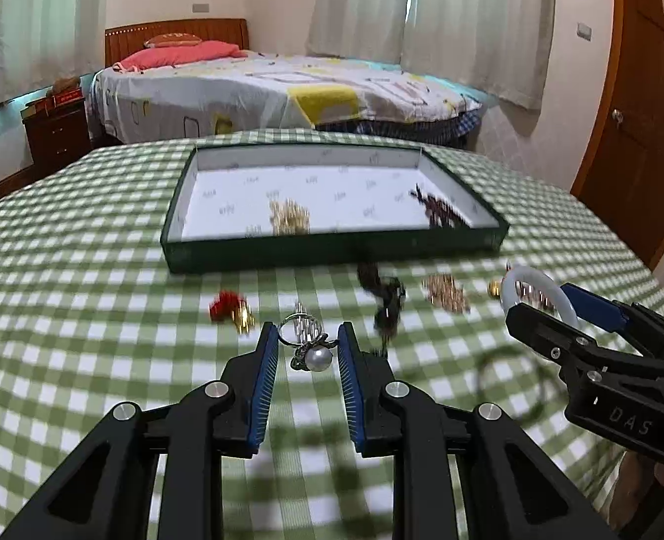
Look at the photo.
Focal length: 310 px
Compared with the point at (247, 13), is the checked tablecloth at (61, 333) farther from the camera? no
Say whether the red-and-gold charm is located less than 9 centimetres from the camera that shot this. no
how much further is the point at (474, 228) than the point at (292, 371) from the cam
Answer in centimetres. 9.1 centimetres
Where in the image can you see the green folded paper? not in view
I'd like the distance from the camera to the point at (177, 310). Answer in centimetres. 19.6 centimetres
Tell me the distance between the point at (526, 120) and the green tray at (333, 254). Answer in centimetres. 176.0 centimetres
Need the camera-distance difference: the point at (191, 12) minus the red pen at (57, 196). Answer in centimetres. no red pen in this image
